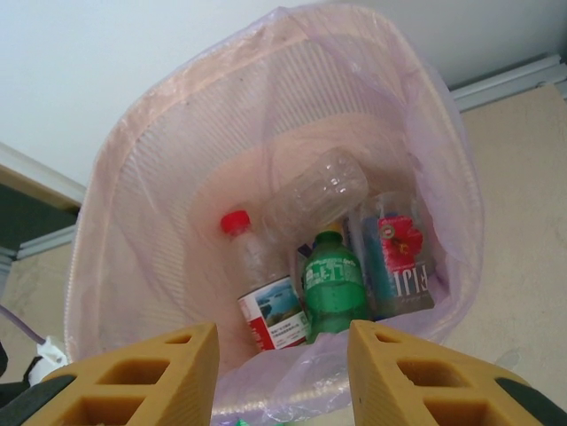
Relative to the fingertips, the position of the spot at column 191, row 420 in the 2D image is lower.
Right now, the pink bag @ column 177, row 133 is 263 mm from the gripper tips.
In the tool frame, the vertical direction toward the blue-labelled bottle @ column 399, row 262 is down.
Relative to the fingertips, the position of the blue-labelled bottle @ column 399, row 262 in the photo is higher.
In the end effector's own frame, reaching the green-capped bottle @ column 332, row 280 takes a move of 47 mm to the right, 141 mm down and 206 mm forward.
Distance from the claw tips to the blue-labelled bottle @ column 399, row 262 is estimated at 253 mm.
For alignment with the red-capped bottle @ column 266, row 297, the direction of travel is left.
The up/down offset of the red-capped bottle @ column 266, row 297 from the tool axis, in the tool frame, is 161 mm down.
